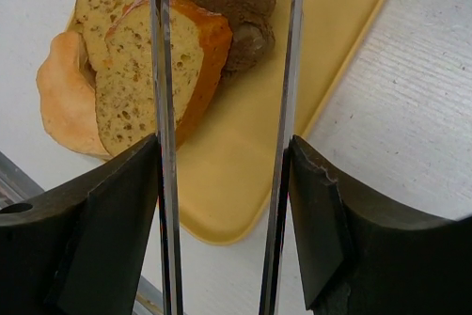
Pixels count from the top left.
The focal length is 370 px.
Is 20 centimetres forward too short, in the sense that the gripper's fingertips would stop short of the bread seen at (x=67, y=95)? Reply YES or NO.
NO
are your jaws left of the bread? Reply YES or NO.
NO
